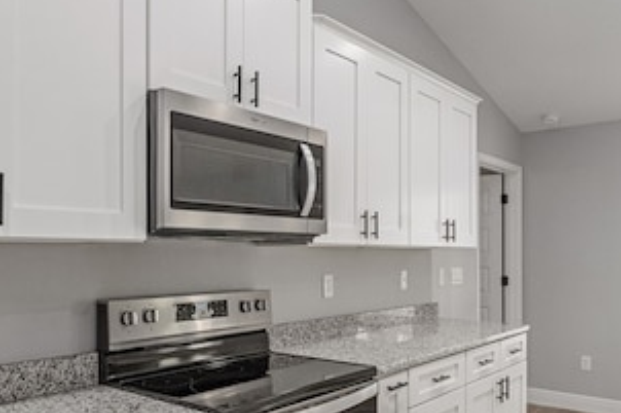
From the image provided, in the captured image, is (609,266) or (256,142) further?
(609,266)

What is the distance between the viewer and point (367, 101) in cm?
285

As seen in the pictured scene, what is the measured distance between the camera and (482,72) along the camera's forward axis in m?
4.45

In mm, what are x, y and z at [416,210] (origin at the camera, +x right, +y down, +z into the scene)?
(577, 32, 3150)

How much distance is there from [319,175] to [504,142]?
3.12 m

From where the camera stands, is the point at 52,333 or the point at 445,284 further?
the point at 445,284

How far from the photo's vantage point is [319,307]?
2.97 m

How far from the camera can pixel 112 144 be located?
1748 millimetres

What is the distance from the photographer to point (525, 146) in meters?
5.26

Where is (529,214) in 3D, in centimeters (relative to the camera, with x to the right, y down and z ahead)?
(196, 9, 516)

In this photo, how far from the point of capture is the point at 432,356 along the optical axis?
2516mm

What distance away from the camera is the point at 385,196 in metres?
2.93

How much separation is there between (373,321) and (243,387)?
4.98ft

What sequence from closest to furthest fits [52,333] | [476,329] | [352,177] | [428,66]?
[52,333] < [352,177] < [476,329] < [428,66]

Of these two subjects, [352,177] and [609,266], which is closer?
[352,177]

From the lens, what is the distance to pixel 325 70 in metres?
2.64

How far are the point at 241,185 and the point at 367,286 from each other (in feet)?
4.88

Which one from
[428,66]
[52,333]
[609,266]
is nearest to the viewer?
[52,333]

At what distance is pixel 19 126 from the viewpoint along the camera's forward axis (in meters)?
1.56

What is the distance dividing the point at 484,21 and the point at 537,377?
308cm

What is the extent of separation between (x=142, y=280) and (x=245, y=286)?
52 cm

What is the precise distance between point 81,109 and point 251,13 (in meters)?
0.77

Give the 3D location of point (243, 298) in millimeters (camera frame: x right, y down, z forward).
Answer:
(-276, 397, 2464)
